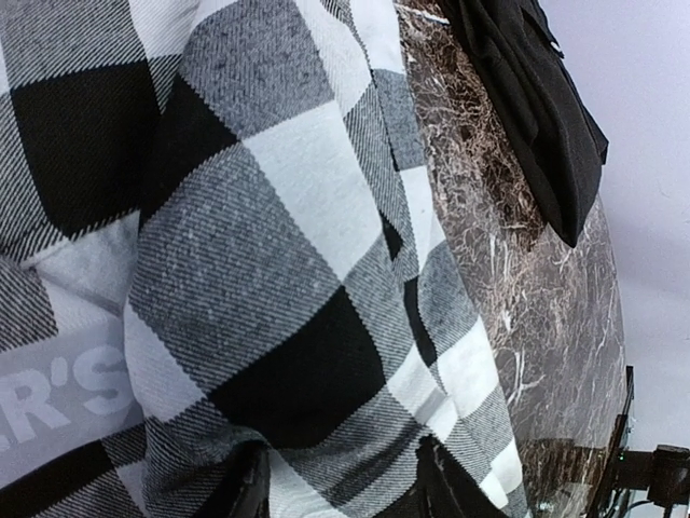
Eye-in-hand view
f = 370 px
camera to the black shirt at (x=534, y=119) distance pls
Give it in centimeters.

21.9

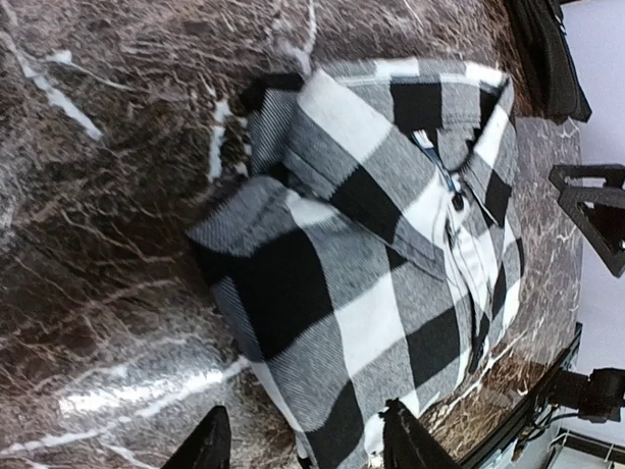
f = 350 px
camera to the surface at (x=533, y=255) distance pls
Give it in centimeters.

36.8

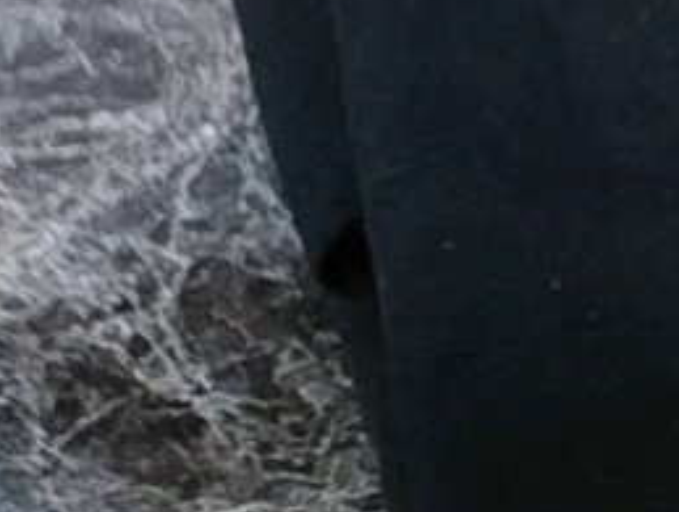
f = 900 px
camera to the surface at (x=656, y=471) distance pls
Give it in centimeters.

10.1

